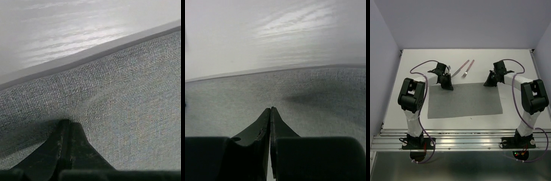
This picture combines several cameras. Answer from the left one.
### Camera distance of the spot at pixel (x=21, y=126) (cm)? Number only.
12.9

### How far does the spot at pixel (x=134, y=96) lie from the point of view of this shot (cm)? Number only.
16.1

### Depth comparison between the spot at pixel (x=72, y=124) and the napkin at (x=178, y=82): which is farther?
napkin at (x=178, y=82)

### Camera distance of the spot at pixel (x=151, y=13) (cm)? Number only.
14.4

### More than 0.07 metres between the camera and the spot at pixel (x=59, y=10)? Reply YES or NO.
YES

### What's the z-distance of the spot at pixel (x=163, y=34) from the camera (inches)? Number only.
6.1

